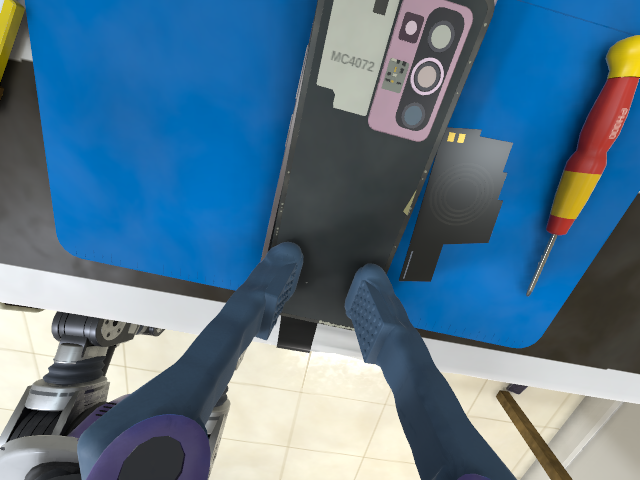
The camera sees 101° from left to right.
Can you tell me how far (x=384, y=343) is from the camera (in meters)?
0.10

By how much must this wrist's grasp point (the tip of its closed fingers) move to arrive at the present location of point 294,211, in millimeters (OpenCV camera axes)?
(-14, -33, -11)

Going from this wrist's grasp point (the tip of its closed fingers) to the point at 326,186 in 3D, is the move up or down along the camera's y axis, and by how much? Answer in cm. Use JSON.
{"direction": "up", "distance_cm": 4.4}

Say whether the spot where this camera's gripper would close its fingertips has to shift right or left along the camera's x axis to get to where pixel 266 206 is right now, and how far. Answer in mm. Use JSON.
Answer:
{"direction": "left", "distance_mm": 31}

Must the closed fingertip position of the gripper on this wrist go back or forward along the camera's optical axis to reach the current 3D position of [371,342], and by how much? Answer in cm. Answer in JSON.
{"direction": "back", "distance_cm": 3.1}

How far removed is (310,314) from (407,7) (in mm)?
139

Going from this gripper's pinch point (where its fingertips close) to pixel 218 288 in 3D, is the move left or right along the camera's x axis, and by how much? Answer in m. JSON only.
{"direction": "left", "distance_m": 0.065}

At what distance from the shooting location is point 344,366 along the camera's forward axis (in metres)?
1.17

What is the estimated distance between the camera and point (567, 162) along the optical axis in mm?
127

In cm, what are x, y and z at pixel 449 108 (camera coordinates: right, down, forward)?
(5.1, -5.2, 10.4)

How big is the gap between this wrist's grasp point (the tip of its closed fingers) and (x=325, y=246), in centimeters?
1.7

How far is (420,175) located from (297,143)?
5.5 centimetres

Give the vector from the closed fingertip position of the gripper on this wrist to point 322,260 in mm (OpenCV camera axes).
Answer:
(-1, -9, -1)

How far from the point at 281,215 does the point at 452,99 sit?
0.09m

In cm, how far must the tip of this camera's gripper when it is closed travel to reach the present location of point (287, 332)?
6.2

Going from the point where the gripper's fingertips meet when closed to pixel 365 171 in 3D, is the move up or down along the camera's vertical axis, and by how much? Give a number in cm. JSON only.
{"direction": "up", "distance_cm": 5.0}

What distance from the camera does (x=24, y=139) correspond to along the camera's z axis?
0.438ft

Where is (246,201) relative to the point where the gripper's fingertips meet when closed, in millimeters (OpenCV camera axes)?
(-42, -40, 7)

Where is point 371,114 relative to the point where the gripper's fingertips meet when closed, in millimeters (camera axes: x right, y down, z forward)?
(18, -70, -30)

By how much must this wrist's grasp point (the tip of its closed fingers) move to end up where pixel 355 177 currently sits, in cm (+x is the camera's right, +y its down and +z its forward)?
(1.3, -4.7, -1.8)
